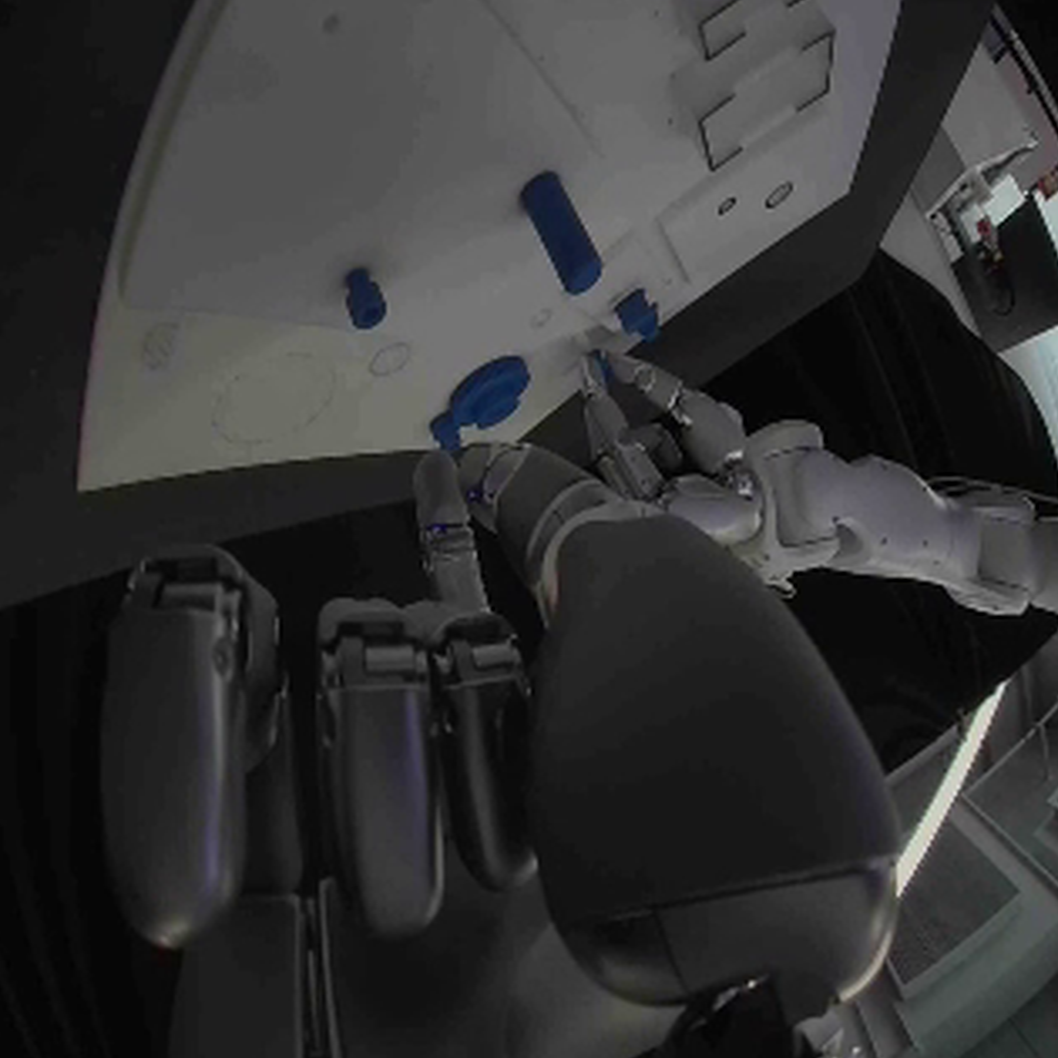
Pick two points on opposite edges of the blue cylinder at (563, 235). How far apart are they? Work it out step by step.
Physical size: about 4.1 cm
Opposite edges: (535, 178), (589, 286)
Size in the image = sqrt((589 - 535)^2 + (286 - 178)^2) = 121 px
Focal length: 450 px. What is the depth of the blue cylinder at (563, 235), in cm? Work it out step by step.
Distance = focal length * physical size / size in the image = 450 * 4.1 / 121 = 15.2 cm
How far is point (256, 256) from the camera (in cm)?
11.0
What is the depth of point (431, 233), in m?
0.147
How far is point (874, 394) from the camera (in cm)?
115.0
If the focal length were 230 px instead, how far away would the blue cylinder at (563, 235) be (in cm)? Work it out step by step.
Distance = focal length * physical size / size in the image = 230 * 4.1 / 121 = 7.8 cm
